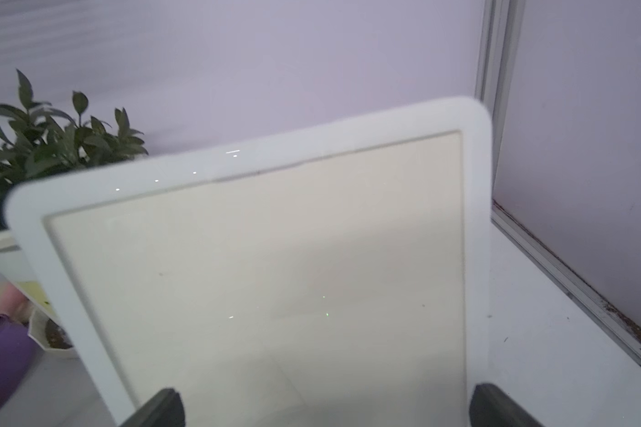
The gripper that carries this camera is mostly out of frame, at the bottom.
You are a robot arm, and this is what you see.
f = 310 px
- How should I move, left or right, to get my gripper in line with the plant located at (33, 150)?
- Left.
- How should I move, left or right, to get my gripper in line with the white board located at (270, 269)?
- Left.
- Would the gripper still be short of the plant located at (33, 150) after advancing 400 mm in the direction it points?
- No.
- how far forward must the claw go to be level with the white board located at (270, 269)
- 40 mm.
